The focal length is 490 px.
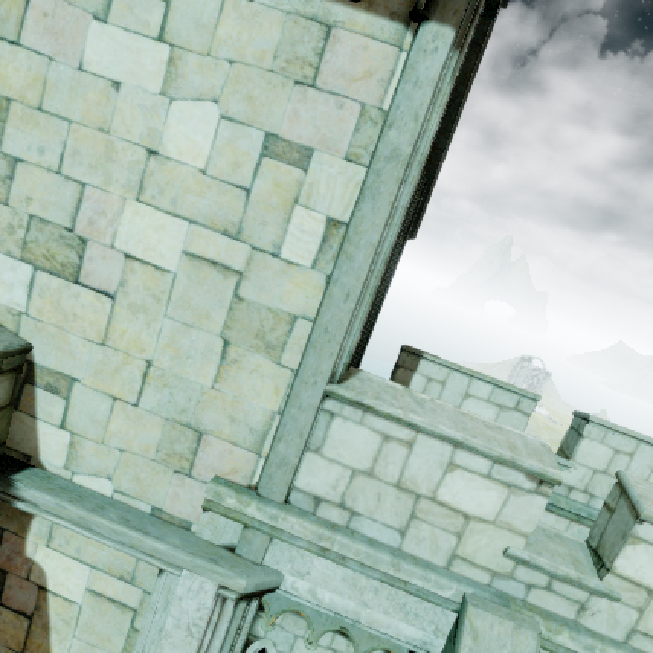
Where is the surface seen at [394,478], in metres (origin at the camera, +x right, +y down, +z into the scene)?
(0.62, 1.38, 4.34)

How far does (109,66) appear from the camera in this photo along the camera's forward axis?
4379mm

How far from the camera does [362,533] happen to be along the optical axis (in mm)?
4457

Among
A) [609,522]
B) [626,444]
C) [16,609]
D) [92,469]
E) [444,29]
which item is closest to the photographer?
[444,29]

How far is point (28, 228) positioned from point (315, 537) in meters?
3.89

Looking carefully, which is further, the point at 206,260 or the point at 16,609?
the point at 16,609

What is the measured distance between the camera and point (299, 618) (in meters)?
4.87

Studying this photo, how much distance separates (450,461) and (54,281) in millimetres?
4020

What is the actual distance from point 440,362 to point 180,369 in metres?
4.29

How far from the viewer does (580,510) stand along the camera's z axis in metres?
7.28

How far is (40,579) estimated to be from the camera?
5101mm

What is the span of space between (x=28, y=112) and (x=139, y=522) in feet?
12.7

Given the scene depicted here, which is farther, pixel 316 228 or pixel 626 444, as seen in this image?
pixel 626 444

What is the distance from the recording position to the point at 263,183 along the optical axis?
4.26 m

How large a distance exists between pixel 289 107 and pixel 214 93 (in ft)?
2.15

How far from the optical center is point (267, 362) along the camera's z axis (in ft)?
14.5

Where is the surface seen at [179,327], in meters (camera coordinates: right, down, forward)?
(-1.35, 0.02, 4.53)

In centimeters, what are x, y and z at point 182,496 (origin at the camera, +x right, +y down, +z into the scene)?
(-140, 167, 472)

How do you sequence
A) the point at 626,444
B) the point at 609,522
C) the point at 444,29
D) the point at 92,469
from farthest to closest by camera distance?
the point at 626,444 > the point at 92,469 > the point at 609,522 > the point at 444,29

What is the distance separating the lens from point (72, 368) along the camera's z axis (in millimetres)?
4761

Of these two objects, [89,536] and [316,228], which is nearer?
[316,228]

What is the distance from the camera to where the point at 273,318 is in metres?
4.38

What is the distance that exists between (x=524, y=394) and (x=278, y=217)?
16.5 feet
